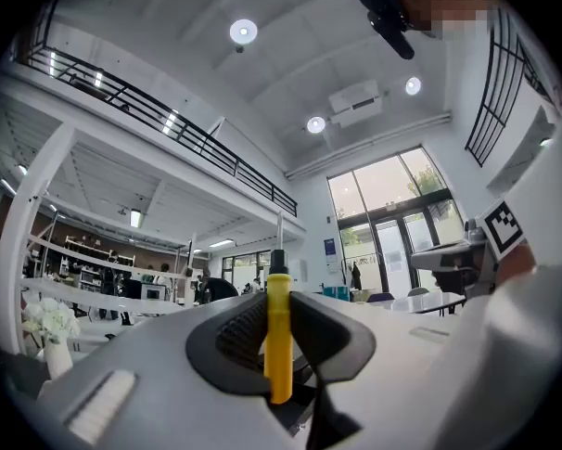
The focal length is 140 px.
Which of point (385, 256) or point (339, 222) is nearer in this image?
point (385, 256)

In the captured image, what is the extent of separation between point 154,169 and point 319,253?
4.29 m

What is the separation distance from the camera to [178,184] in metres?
1.70

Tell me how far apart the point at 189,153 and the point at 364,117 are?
15.999 feet

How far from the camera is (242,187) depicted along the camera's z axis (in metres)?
2.51

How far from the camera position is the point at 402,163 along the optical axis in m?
3.66

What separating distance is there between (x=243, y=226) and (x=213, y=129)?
10.253 ft

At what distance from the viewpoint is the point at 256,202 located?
9.445 feet

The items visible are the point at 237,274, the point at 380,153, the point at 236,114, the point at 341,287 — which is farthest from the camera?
the point at 237,274

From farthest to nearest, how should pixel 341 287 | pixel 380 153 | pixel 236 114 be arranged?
pixel 380 153, pixel 236 114, pixel 341 287

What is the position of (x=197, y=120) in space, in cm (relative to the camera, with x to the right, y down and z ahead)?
(-300.9, -380.2, 385.3)

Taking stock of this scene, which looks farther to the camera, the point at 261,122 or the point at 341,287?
the point at 261,122

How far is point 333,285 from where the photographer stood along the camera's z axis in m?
3.62

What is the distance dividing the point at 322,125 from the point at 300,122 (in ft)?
4.01

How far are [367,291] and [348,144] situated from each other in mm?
4921

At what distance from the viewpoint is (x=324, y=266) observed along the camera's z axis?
3.96m

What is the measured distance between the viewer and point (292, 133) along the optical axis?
472.1cm

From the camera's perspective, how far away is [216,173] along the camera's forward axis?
2057 mm

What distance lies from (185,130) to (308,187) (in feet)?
14.06

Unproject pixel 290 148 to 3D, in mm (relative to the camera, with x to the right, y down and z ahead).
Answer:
(417, -3182, 5397)

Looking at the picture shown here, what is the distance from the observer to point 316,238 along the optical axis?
4.38 m

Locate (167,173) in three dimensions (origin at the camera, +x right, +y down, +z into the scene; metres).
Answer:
(-1.501, -0.679, 1.476)

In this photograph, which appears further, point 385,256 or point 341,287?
point 385,256
